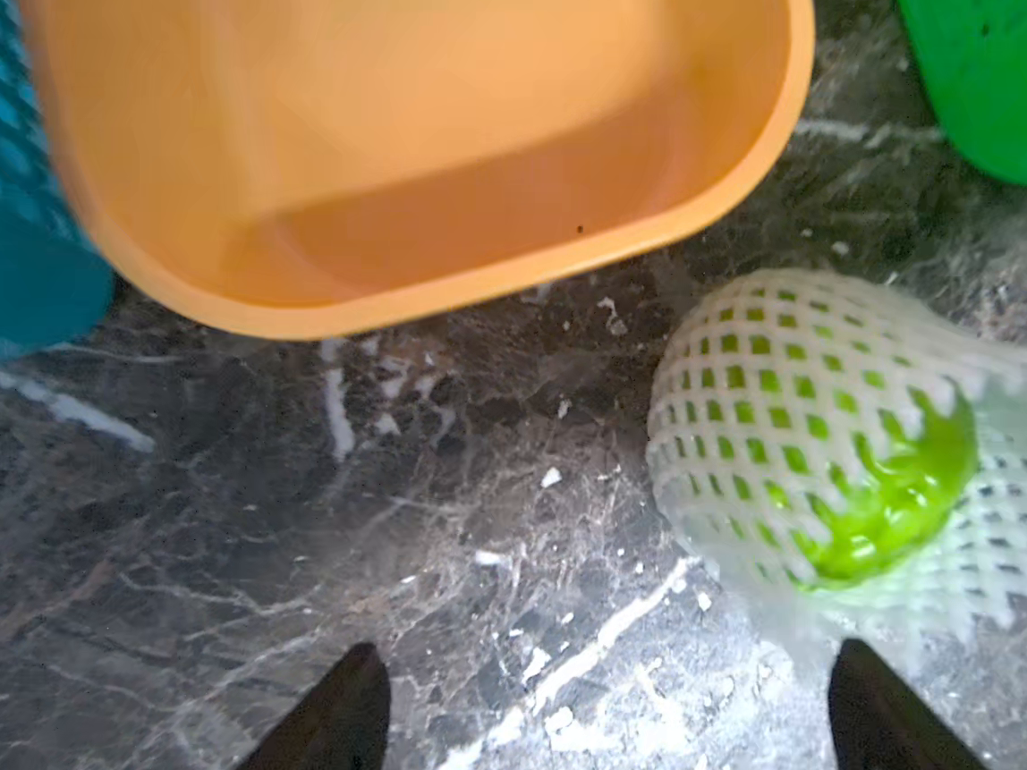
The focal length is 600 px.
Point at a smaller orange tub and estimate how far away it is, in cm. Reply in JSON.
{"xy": [789, 88], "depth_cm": 13.3}
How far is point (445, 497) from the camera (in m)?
0.182
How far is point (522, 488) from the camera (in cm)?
18.5
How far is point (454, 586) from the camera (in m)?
0.180
